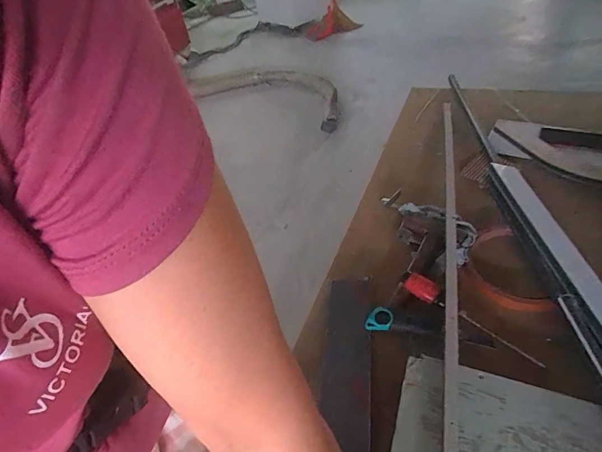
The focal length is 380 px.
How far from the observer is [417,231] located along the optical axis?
31.47 inches

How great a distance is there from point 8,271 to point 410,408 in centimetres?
49.9

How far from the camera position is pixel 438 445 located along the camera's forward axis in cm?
46.0

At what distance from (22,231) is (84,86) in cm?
5.1

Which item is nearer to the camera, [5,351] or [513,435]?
[5,351]

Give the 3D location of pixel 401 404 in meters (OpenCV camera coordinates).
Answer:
(0.135, 0.238, 0.510)

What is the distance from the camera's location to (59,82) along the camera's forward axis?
0.106 metres

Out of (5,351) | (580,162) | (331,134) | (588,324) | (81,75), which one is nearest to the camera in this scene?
(81,75)

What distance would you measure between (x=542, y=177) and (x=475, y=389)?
0.617 meters

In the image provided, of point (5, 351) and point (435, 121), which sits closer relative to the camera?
point (5, 351)

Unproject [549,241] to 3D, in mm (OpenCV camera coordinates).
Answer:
(437, 28, 670)

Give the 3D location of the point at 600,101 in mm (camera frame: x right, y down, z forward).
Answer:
(984, -410, 1252)

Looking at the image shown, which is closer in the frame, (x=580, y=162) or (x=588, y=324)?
(x=588, y=324)

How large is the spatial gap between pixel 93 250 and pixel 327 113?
270.7cm

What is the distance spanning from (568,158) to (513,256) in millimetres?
530

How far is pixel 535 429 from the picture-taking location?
478 mm

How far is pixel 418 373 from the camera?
1.773 feet

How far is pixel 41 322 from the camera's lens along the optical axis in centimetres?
14.8

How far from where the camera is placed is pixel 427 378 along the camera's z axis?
0.530 meters

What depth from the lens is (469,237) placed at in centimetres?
74.8

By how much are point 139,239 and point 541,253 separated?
2.362 feet

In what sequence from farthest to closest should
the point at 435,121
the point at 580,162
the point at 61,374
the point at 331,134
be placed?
the point at 331,134
the point at 435,121
the point at 580,162
the point at 61,374

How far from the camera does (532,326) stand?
0.621m
